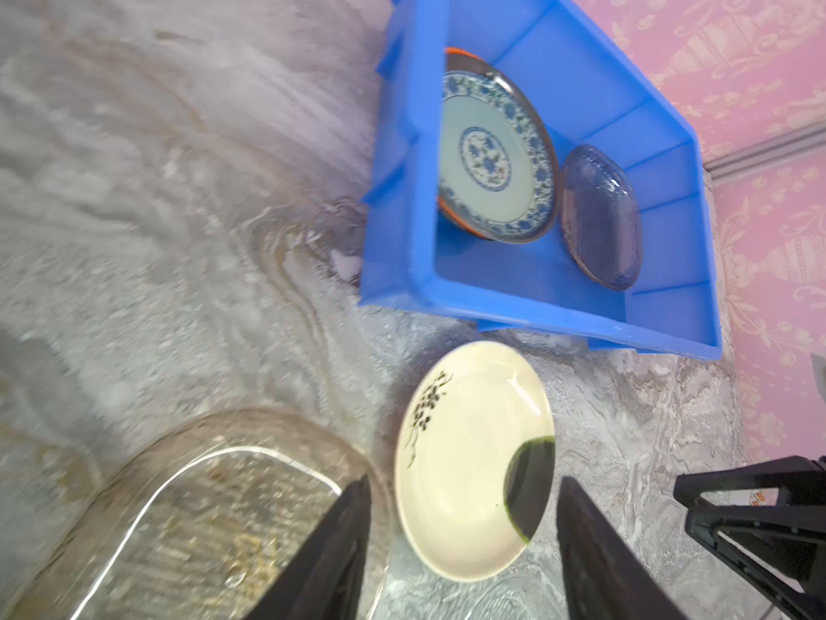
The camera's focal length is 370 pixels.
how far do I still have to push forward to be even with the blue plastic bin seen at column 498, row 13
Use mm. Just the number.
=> 281
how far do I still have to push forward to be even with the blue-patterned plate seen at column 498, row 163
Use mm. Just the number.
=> 258
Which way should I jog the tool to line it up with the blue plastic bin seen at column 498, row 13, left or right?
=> right
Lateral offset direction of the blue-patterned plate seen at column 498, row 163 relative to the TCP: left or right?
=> right
